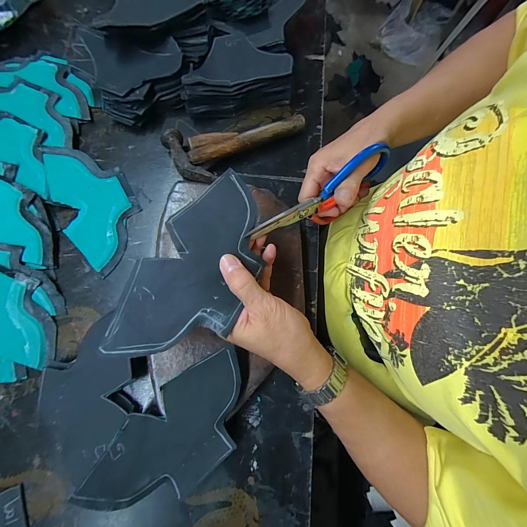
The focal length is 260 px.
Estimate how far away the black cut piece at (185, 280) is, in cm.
22.4
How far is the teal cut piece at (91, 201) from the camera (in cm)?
34.0
